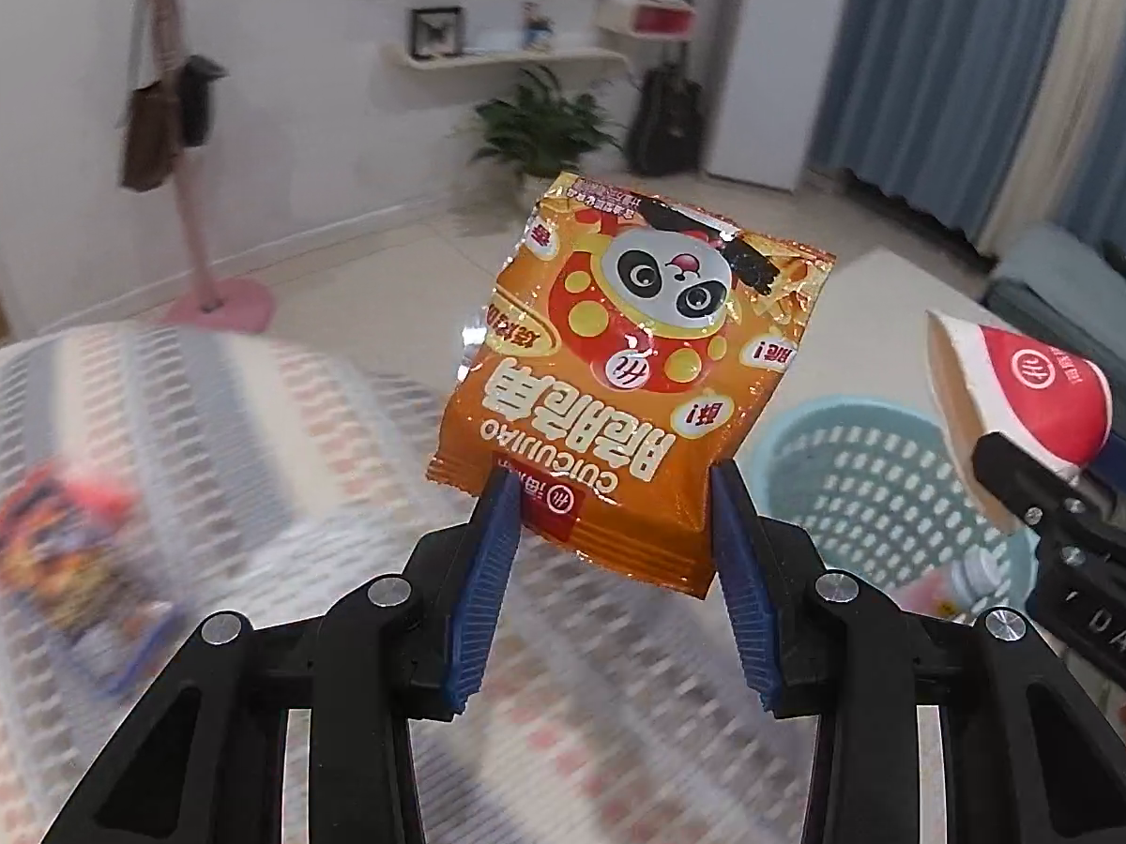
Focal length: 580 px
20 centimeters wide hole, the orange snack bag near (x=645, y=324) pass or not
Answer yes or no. Yes.
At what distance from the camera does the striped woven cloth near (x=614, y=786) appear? Roughly 15.9 centimeters.
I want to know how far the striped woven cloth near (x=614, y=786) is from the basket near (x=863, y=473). Roughly 42.6 centimeters.
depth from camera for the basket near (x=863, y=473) Roughly 51.2 centimeters.
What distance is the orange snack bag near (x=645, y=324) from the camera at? Roughly 14.0 centimeters.
